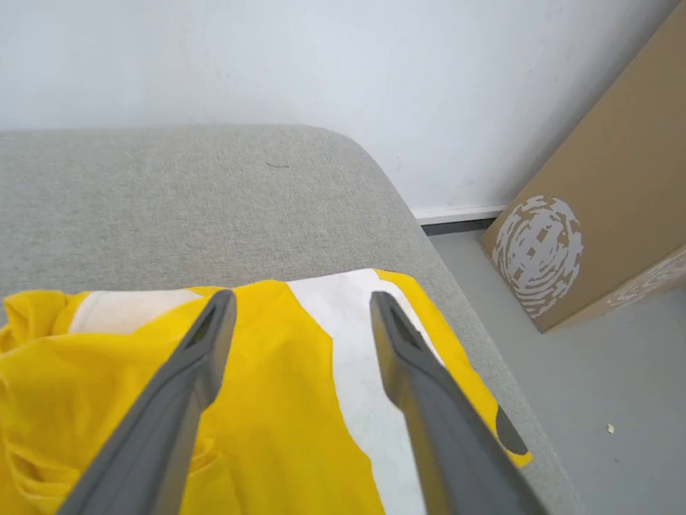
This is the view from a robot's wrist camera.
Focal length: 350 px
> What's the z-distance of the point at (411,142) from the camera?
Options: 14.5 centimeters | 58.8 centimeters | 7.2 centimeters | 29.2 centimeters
58.8 centimeters
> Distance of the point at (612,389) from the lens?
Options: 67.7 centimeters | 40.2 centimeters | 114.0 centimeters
67.7 centimeters
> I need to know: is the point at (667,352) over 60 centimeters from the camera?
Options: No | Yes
Yes
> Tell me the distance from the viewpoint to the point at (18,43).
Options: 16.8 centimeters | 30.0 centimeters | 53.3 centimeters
30.0 centimeters
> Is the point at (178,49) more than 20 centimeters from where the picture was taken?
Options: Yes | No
Yes
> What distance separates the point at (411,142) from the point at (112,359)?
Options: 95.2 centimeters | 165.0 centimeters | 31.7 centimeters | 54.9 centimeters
54.9 centimeters
